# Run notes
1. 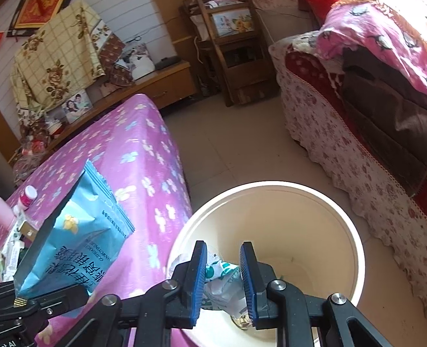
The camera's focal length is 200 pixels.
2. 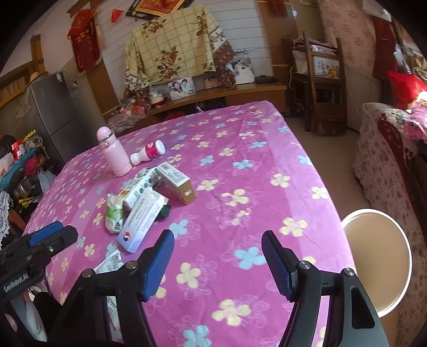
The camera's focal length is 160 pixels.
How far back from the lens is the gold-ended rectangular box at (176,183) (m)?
0.28
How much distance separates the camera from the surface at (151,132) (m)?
0.69
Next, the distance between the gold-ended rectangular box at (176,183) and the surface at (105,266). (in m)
0.20
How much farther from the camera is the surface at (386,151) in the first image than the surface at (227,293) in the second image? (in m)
0.10
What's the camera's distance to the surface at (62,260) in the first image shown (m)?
0.09
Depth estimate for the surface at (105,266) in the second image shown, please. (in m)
0.21
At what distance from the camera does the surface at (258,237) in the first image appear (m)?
0.38
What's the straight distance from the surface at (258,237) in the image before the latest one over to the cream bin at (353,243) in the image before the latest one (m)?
0.21
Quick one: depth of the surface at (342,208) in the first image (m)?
0.58
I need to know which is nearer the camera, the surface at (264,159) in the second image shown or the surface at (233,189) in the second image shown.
surface at (233,189) in the second image shown
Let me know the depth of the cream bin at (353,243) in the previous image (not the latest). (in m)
0.20
